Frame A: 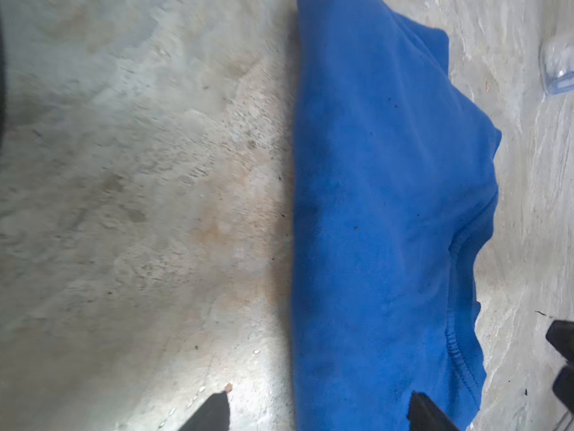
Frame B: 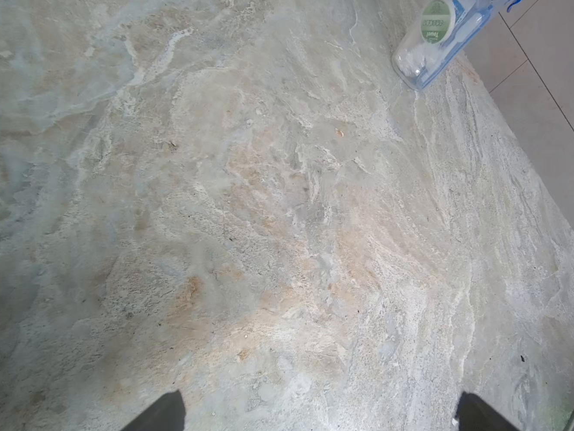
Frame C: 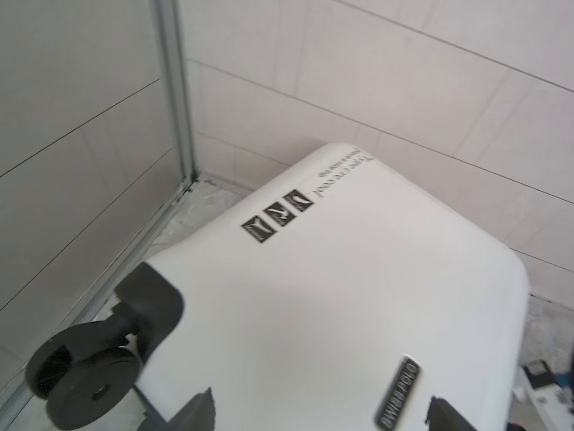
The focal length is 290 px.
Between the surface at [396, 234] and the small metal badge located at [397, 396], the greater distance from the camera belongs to the surface at [396, 234].
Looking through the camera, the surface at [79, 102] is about 15.1 inches away.
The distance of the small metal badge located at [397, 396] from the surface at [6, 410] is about 16.7 inches.
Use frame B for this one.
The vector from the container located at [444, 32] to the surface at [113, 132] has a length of 14.4 inches.
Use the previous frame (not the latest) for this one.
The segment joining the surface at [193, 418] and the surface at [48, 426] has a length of 3.1 inches.
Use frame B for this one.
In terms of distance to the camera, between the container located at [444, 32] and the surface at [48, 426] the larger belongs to the container located at [444, 32].
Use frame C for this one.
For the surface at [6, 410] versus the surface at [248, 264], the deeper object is the surface at [6, 410].
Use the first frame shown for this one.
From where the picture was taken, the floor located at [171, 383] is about 4.8 inches away.
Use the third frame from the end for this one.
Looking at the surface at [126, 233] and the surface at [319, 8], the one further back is the surface at [319, 8].
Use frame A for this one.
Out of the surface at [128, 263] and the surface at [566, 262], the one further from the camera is the surface at [566, 262].
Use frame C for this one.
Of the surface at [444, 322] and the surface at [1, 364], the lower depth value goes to the surface at [444, 322].
